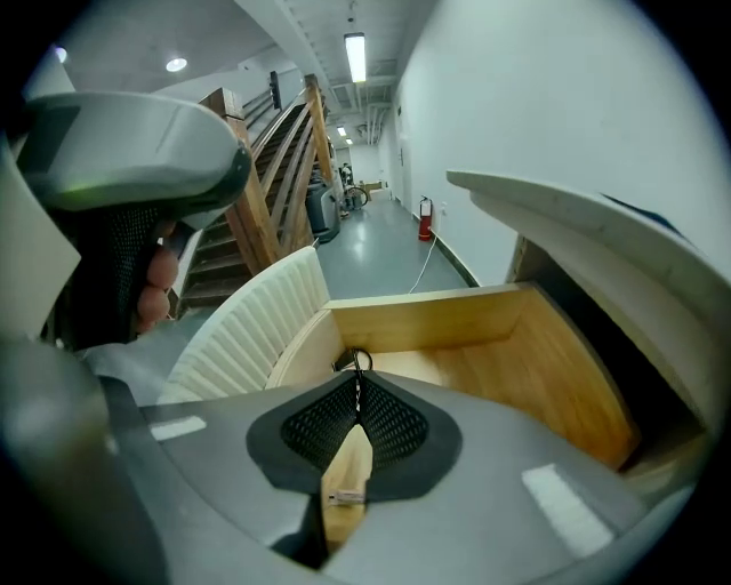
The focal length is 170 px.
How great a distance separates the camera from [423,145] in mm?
1508

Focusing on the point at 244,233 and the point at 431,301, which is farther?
the point at 244,233

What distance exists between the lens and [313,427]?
66mm

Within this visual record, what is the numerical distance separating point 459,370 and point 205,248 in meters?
2.035

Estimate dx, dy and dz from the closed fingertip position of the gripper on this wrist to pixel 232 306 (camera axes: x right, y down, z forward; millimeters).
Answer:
(-88, -39, 2)

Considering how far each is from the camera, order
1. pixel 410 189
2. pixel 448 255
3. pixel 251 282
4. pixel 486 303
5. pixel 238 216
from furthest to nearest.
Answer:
pixel 410 189
pixel 448 255
pixel 238 216
pixel 486 303
pixel 251 282

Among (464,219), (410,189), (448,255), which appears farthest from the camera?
(410,189)

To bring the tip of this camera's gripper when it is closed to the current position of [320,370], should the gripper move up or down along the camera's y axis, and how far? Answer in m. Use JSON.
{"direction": "down", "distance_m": 0.048}

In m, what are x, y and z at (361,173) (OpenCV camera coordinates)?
(-0.019, -2.808, 3.793)

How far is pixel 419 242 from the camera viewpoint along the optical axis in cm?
173.8

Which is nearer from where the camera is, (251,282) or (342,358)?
(251,282)

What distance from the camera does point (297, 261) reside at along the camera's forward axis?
0.161m

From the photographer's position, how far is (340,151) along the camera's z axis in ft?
11.388

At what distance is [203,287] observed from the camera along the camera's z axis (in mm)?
1285

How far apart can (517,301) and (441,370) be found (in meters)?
0.137

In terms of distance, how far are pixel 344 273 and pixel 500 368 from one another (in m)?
1.328

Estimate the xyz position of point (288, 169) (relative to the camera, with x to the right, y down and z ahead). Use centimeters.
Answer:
(-58.7, -93.7, 115.8)

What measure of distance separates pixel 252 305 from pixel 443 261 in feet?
4.921

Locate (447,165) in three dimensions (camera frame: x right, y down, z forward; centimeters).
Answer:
(66.4, -95.8, 110.6)

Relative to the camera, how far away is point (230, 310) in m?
0.106

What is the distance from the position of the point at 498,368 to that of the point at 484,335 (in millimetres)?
50

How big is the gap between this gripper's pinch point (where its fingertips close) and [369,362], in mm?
134

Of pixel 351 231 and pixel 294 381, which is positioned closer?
pixel 294 381

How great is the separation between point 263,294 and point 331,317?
0.088 meters

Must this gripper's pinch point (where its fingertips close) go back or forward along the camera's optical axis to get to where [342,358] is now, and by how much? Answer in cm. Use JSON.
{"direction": "forward", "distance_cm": 12.6}

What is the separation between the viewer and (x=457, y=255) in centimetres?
123.0

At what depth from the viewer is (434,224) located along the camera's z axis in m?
1.629
